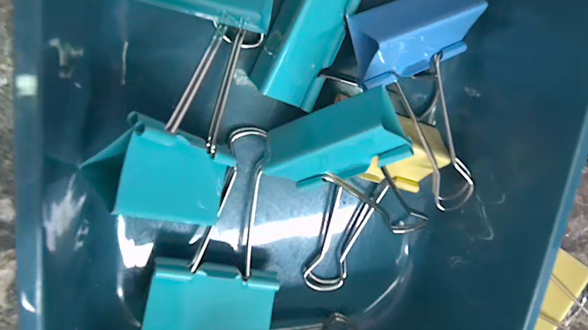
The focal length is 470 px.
### gripper aperture needed for the teal clip @ (x=334, y=140), in cm? No need to be exact. Format: JSON
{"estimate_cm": 3}

### Measure the teal clip @ (x=334, y=140) for me, longest side. (Unit: cm) No need to be exact. Format: JSON
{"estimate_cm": 5}

